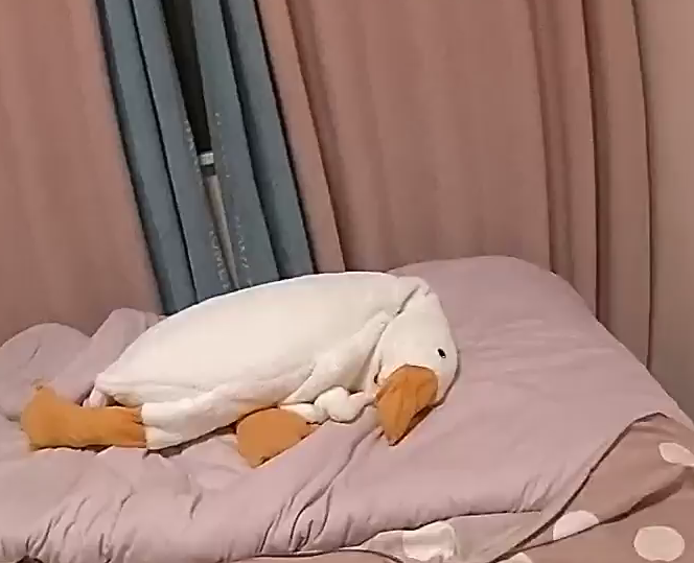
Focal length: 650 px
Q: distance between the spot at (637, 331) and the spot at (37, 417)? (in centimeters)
149.3 centimeters
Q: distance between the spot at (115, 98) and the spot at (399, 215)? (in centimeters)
73.6 centimeters
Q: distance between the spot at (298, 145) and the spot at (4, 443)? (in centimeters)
89.6 centimeters
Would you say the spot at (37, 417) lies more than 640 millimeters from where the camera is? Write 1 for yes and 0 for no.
1
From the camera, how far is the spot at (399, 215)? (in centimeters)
153.6 centimeters
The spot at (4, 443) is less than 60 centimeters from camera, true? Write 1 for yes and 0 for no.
0
